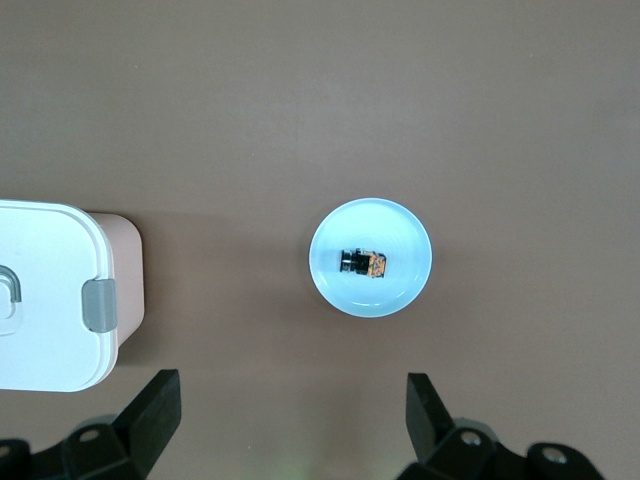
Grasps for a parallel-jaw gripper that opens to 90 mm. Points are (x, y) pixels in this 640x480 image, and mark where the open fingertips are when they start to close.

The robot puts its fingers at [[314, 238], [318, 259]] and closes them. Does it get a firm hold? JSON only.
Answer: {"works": false, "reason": "too_narrow"}

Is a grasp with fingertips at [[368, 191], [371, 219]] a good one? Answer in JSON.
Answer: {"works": true}

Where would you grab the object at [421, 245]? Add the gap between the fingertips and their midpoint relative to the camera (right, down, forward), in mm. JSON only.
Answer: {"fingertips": [[407, 241], [431, 230]], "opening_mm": 39, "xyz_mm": [148, -8, 591]}

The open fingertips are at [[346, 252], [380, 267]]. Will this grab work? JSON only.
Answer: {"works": false, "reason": "too_narrow"}

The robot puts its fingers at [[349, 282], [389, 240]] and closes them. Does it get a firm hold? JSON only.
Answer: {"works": true}

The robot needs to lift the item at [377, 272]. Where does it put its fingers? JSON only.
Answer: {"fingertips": [[360, 277], [368, 243]]}

